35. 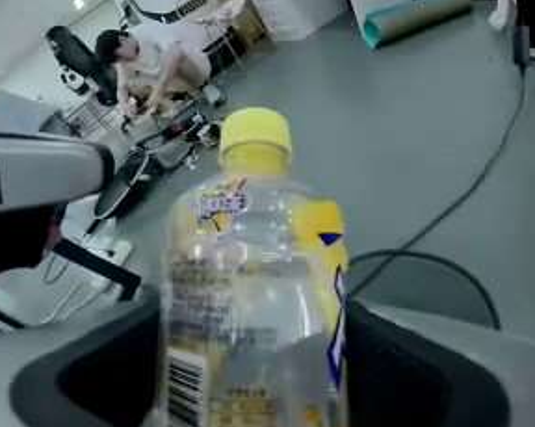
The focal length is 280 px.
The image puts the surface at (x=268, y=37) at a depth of 2.24m.
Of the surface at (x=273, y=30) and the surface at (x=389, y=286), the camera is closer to the surface at (x=389, y=286).
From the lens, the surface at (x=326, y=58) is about 1.44m away.
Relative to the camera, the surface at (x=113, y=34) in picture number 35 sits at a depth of 1.31m.
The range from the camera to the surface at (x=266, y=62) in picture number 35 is 1.85m.
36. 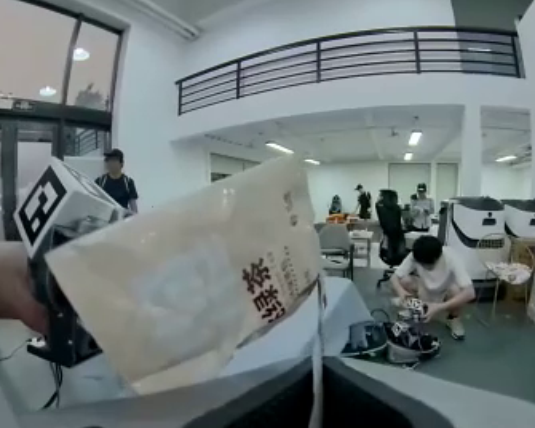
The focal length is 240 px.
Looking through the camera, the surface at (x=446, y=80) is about 2.48m away.
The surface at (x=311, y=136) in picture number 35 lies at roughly 1.06m from the camera.
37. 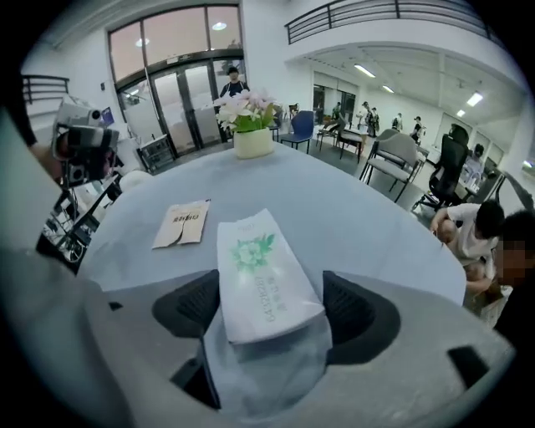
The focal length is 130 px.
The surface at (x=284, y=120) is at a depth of 3.19m.
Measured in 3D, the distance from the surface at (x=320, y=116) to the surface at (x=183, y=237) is 5.77m.
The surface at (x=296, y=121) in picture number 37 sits 1.79m from the camera.
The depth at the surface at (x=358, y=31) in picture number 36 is 3.09m.
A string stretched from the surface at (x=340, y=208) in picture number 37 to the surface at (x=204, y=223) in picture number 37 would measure 0.21m.
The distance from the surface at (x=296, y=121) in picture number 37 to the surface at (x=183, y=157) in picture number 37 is 3.25m.
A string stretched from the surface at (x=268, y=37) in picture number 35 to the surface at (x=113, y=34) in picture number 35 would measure 1.43m.
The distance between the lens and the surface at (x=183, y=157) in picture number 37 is 3.11m.
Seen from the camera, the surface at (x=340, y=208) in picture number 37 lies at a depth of 0.18m.
